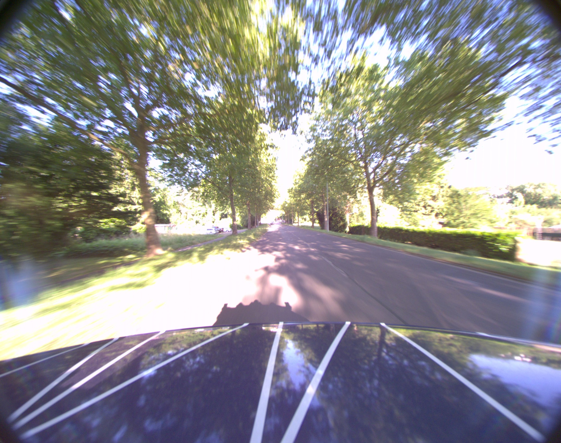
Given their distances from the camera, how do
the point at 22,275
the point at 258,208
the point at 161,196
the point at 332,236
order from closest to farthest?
the point at 22,275 → the point at 332,236 → the point at 258,208 → the point at 161,196

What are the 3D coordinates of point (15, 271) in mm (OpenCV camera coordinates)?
(-14332, 2594, 10615)

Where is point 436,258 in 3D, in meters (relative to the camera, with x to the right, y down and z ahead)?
(5.92, 1.33, 7.54)

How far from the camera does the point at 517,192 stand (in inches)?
2902

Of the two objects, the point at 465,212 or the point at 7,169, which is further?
the point at 465,212

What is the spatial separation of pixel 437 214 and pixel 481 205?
21726 mm

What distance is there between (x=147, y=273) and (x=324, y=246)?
949cm

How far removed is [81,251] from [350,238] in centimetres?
2255

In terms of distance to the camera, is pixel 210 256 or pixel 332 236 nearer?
pixel 210 256

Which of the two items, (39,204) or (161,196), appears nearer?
(39,204)

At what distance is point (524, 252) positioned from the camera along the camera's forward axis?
449 inches

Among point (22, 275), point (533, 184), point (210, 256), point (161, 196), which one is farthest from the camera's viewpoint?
point (533, 184)

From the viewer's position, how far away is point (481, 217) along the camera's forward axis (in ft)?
68.2

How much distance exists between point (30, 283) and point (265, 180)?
1923cm

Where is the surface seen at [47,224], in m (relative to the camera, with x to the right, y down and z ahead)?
(-12.83, 0.05, 10.78)

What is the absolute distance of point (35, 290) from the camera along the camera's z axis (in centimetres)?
859

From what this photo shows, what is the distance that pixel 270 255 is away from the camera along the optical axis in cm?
1008

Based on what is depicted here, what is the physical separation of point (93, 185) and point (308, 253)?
558 inches

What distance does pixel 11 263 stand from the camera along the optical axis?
1026 centimetres

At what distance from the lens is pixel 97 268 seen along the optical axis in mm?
12443

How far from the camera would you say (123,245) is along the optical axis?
18428 millimetres

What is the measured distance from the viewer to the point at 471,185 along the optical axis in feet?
70.9

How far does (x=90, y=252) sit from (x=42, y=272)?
501cm
